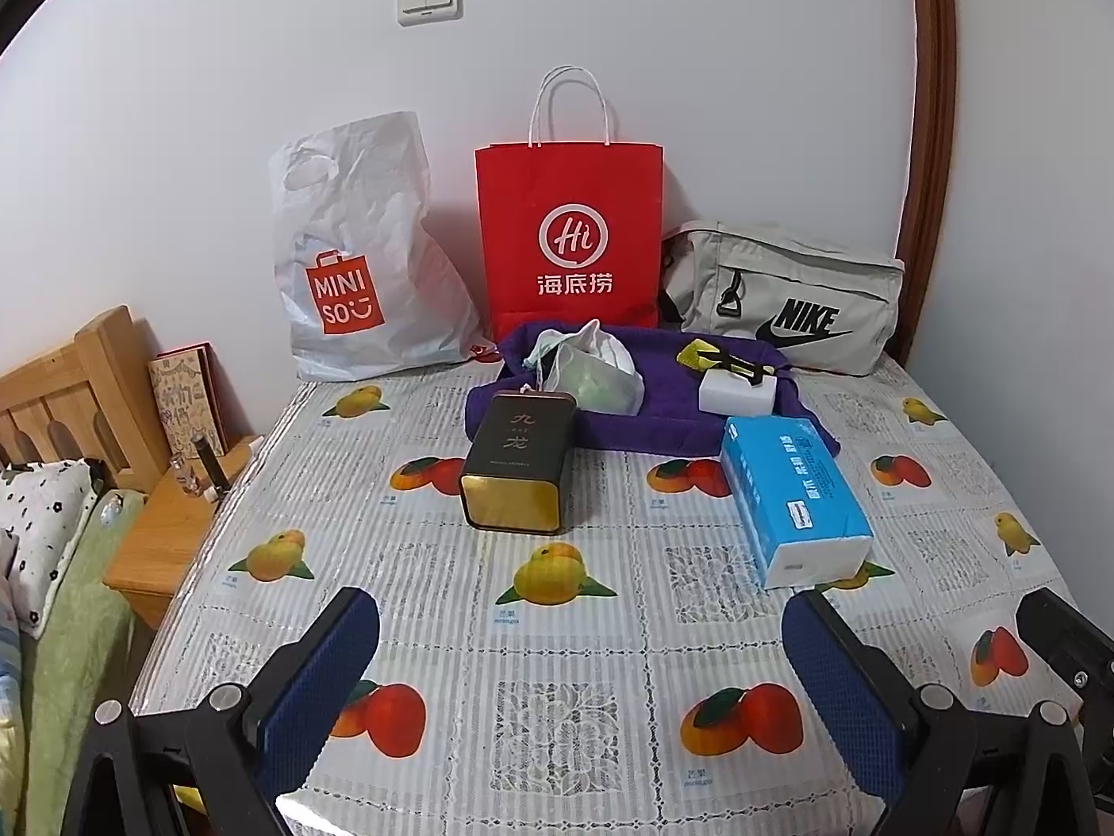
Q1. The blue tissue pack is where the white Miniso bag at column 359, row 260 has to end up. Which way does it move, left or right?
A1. right

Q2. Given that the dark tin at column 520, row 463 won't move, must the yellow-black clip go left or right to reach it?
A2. left

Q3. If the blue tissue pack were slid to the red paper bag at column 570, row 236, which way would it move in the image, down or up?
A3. up

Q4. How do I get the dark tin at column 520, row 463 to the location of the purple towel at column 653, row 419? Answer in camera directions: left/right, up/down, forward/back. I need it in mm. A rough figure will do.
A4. 117 millimeters right / 40 millimeters up / 91 millimeters forward

